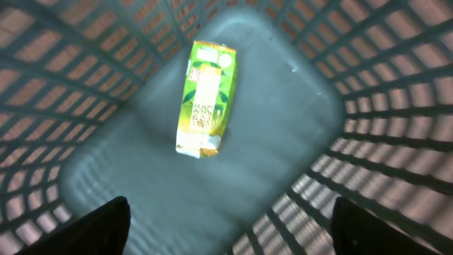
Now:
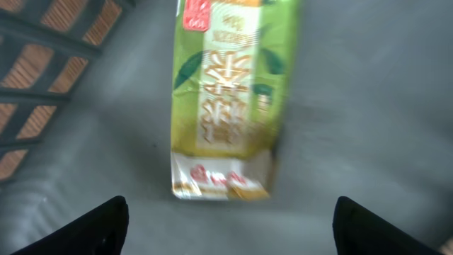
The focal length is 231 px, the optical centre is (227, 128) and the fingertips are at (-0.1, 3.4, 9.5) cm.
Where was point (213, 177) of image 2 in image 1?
[194, 142]
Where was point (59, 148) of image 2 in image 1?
[111, 129]
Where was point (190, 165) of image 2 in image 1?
[185, 136]
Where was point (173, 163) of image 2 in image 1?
[177, 135]
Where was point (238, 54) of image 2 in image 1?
[209, 92]
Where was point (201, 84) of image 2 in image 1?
[194, 103]
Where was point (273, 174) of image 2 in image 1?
[221, 146]
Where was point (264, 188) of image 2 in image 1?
[216, 148]
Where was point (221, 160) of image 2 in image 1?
[199, 134]
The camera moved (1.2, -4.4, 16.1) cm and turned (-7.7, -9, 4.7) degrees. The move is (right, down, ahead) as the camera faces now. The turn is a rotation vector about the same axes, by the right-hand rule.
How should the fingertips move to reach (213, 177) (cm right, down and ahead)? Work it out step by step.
Same point in image 1: (194, 142)
Lens distortion: small
With the camera's turn undone = (194, 142) rotated by (7.7, 9, -4.7) degrees = (230, 112)
Disparity in y = 112 − 177 = -65 px
Pixels from centre = 112 − 128 = -16 px
Depth = (focal length × move down − pixels from centre × move ahead) ÷ disparity = (231 × (-4.4) − (-16) × 16.1) ÷ (-65) = (-1016.4 − (-257.6)) ÷ (-65) = -758.8 ÷ (-65) = 11.7 cm
Right of the camera = (x − centre x) × depth ÷ focal length = (213 − 227) × 11.7 ÷ 231 = -0.7 cm
Down from the camera = (y − centre y) × depth ÷ focal length = (177 − 128) × 11.7 ÷ 231 = 2.5 cm
From the fingertips = (right, down, depth) − fingertips = (-0.7, 2.5, 11.7) − (-0.1, 3.4, 9.5) = (-0.6, -0.9, 2.2) cm
Between the fingers? no
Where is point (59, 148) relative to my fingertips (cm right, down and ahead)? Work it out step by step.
Same point in image 1: (111, 129)
Lens distortion: small
With the camera's turn undone = (111, 129) rotated by (7.7, 9, -4.7) degrees = (152, 106)
Disparity in x = 152 − 59 = 93 px
Pixels from centre = 152 − 227 = -75 px
Depth = (focal length × move right − pixels from centre × move ahead) ÷ disparity = (231 × 1.2 − (-75) × 16.1) ÷ 93 = (277.2 − (-1207.5)) ÷ 93 = 1484.7 ÷ 93 = 16.0 cm
Right of the camera ≈ -11.8 cm
Down from the camera ≈ 1.4 cm
From the fingertips = (right, down, depth) − fingertips = (-11.8, 1.4, 16.0) − (-0.1, 3.4, 9.5) = (-11.7, -2.0, 6.5) cm
Between the fingers? no
